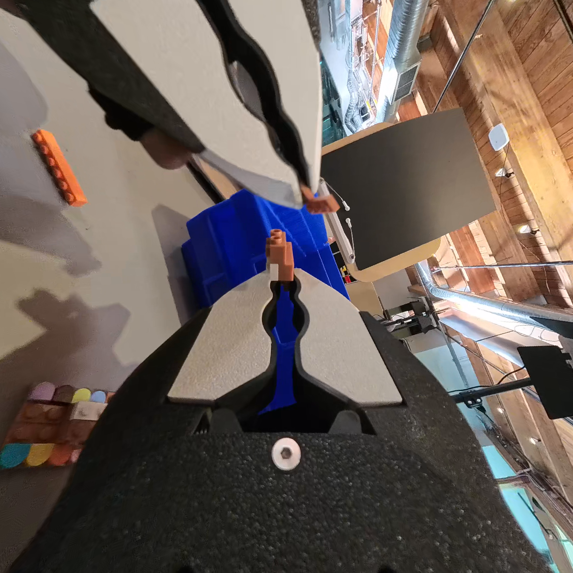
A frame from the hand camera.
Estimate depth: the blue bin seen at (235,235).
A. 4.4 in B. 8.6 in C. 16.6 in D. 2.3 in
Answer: B.
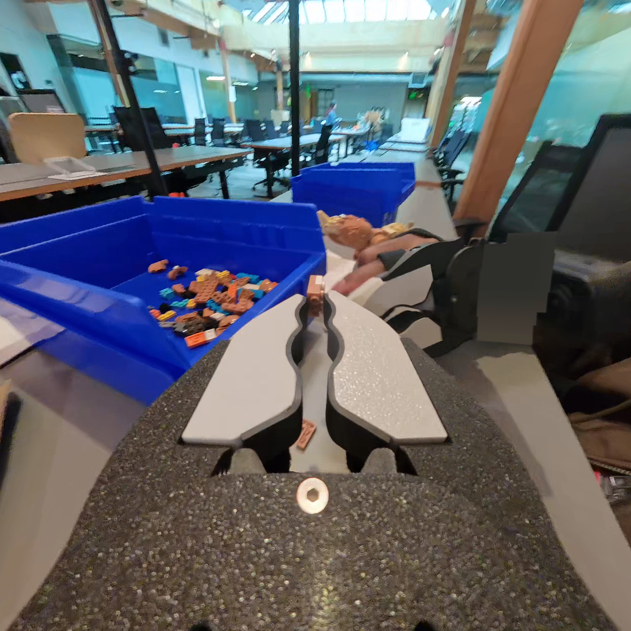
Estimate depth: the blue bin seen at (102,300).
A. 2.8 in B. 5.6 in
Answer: B.
